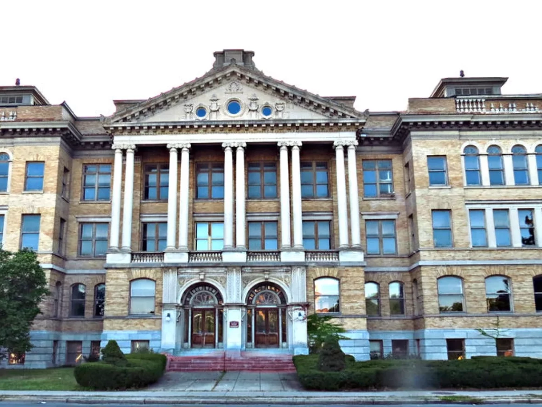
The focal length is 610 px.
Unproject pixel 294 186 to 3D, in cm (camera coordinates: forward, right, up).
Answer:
(3701, 138, 104)

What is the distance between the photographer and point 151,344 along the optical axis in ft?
113

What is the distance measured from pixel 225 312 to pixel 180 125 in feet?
37.7

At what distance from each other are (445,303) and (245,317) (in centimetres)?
1149

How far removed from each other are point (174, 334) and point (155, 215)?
8.28 meters

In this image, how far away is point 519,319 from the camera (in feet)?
115

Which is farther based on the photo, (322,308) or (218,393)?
(322,308)

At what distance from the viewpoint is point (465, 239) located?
3644 centimetres

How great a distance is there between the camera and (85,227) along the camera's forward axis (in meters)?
39.0

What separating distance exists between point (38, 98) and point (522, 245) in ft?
108

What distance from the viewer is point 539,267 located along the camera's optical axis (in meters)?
36.0

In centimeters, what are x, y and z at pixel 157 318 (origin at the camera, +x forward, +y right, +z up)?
(3474, -646, -655)

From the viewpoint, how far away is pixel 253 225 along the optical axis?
3868 cm

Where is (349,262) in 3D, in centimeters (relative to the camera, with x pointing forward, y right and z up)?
(3518, 446, -335)

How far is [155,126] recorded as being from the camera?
37058 millimetres

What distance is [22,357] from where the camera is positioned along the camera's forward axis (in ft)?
112

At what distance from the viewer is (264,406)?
1864 centimetres

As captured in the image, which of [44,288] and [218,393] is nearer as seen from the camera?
[218,393]

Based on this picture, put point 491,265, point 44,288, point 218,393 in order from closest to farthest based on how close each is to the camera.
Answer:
point 218,393
point 44,288
point 491,265

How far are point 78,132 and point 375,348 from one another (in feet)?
75.5

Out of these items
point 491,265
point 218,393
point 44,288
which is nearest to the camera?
point 218,393

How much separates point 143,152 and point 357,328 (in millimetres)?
17192

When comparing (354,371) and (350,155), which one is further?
(350,155)
